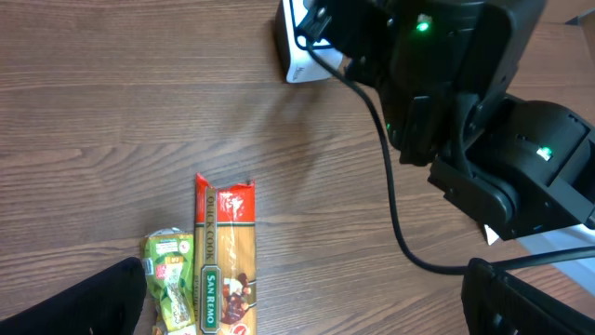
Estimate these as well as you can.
Are the gripper fingertips closer than 9.2 in to the packet near (226, 208)? Write 1 for yes and 0 for no. -> 0
